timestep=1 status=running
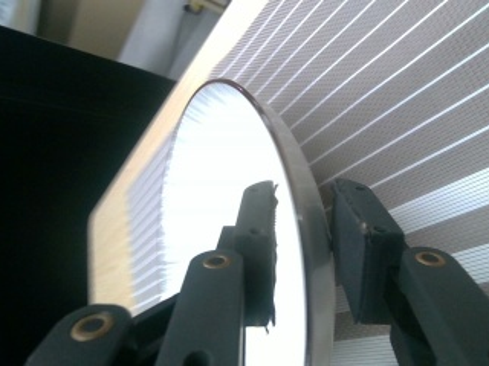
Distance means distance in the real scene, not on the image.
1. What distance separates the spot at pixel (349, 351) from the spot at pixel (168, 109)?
10.5 inches.
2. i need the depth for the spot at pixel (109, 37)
58.7 inches.
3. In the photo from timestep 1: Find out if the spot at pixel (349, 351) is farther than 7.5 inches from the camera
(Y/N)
N.
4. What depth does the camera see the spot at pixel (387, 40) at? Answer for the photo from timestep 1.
5.4 inches.
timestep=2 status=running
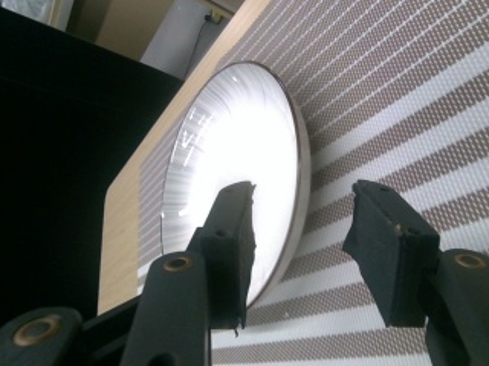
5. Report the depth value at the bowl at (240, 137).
10.3 inches.
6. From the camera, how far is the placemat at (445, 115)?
5.5 inches.
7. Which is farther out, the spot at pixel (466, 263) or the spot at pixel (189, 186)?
The spot at pixel (189, 186).
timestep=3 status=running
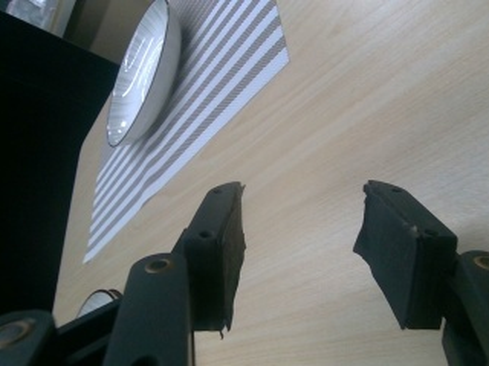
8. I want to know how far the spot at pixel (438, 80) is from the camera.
5.0 inches.
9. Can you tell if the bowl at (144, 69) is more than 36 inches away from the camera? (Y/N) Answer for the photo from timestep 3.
N.
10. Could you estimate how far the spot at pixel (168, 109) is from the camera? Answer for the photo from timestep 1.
13.0 inches.
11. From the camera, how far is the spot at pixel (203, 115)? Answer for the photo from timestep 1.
8.0 inches.
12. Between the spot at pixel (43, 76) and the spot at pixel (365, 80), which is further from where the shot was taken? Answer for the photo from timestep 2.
The spot at pixel (43, 76).
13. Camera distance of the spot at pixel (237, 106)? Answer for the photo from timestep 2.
10.2 inches.
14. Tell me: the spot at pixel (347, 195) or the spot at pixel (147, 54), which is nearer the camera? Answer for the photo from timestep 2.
The spot at pixel (347, 195).
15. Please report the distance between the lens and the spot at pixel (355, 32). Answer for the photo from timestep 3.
6.7 inches.
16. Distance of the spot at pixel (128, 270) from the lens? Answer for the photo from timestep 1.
15.3 inches.
